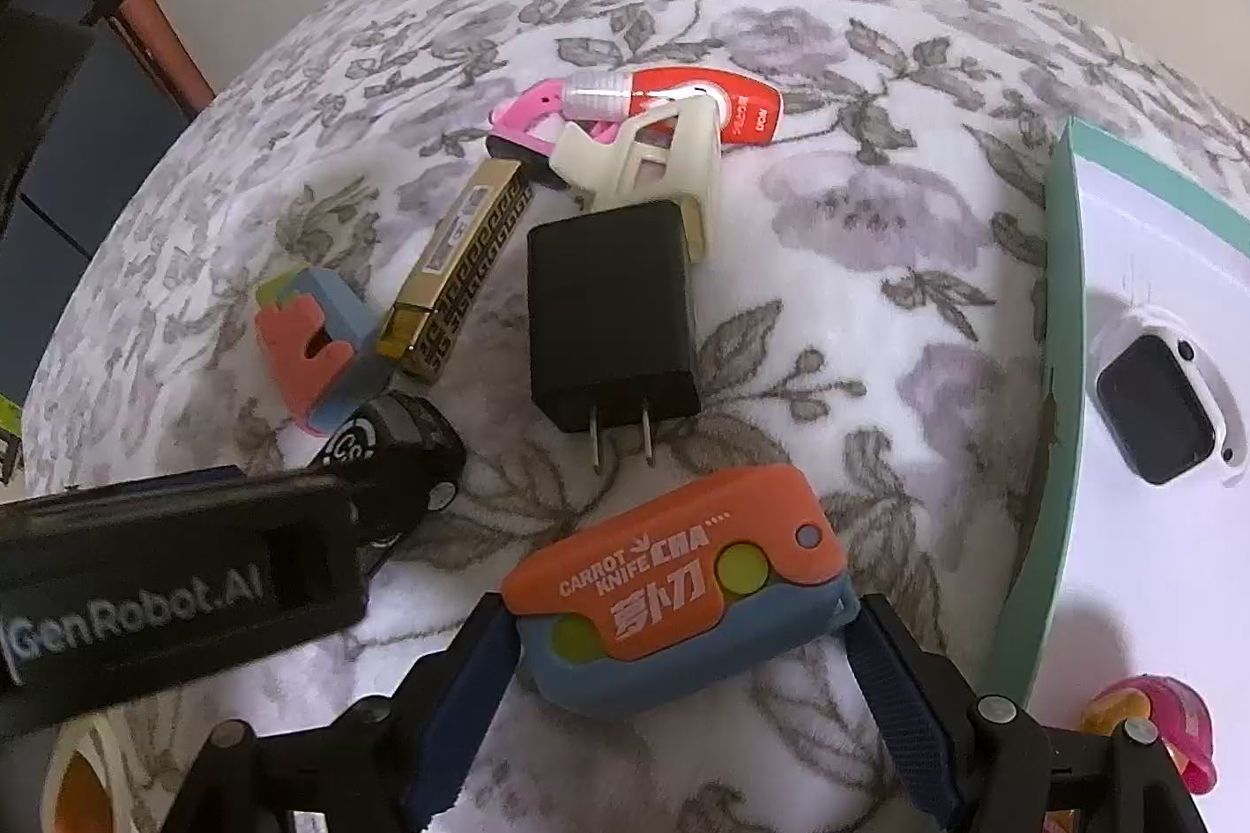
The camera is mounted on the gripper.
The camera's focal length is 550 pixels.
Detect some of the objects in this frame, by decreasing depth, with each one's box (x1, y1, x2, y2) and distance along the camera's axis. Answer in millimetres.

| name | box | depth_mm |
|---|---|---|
| pink plastic clip | [489, 78, 620, 157] | 185 |
| red glue bottle | [562, 66, 782, 145] | 159 |
| orange blue plastic toy | [256, 267, 394, 435] | 150 |
| beige plastic clip | [549, 94, 720, 262] | 147 |
| gold lighter | [376, 159, 532, 382] | 143 |
| black power adapter | [527, 200, 701, 469] | 122 |
| orange blue plastic toy | [502, 465, 859, 718] | 103 |

